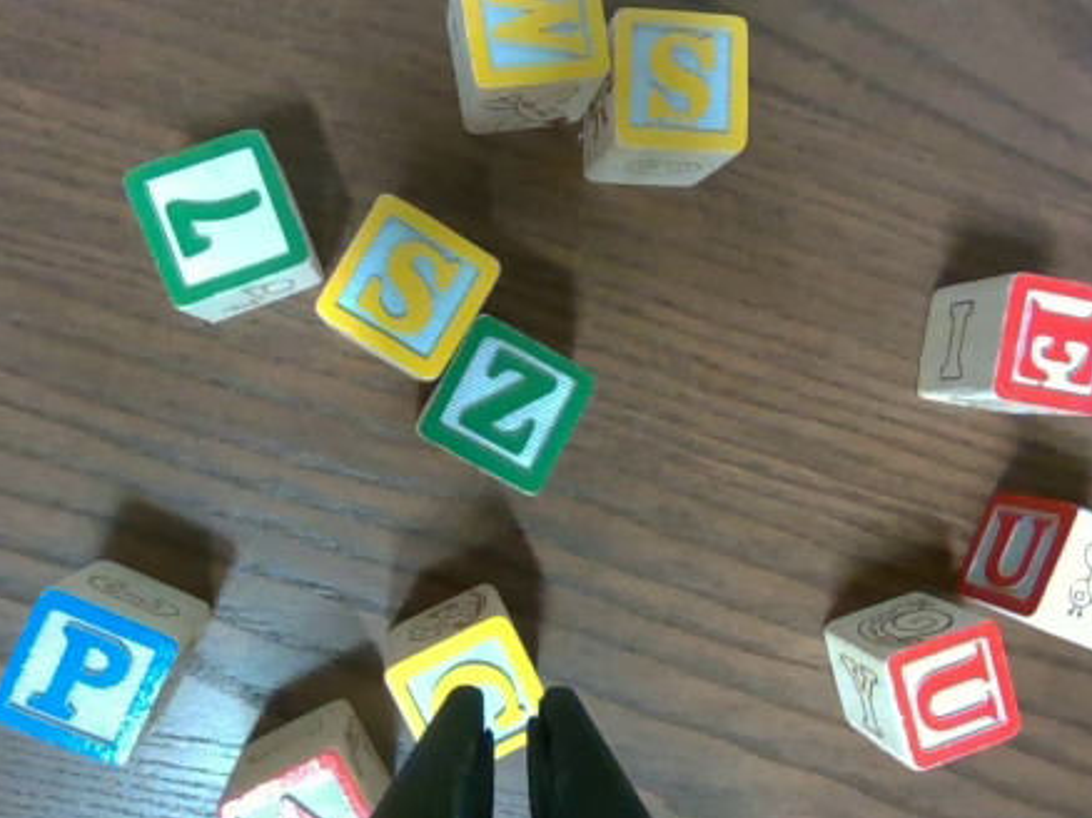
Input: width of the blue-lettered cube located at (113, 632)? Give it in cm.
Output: Something like 3.1 centimetres.
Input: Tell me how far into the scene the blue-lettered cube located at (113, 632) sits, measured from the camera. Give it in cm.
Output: Depth: 16.7 centimetres.
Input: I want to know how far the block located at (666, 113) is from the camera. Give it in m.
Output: That's 0.176 metres.
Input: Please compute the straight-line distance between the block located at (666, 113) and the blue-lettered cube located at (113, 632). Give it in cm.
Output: Best guess: 16.1 centimetres.
